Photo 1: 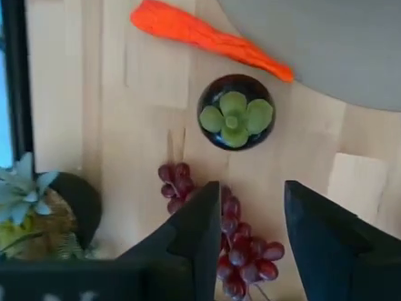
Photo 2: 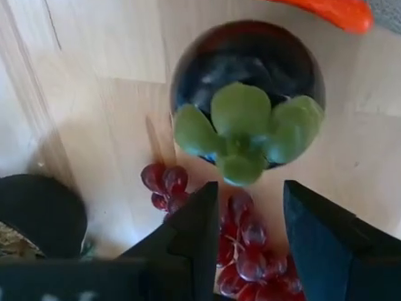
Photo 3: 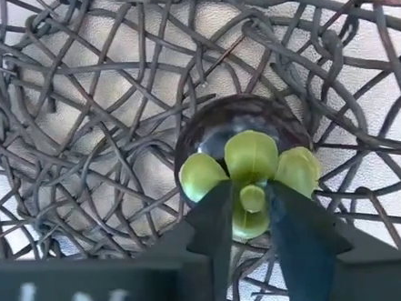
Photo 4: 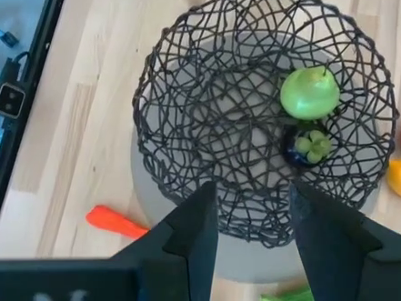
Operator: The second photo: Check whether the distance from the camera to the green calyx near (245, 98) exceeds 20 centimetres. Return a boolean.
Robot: false
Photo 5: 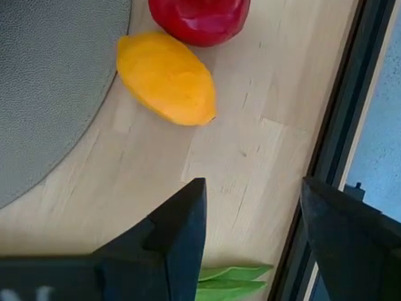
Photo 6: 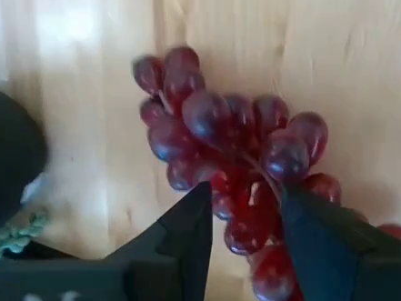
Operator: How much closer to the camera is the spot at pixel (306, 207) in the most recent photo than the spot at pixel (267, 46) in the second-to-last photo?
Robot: 15 centimetres
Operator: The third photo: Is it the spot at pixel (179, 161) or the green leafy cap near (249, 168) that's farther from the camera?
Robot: the spot at pixel (179, 161)
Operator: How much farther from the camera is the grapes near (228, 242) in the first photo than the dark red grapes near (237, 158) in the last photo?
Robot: 15 centimetres
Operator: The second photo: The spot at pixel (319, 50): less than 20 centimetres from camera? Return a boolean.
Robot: true
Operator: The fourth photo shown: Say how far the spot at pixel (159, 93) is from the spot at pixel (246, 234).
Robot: 24 centimetres
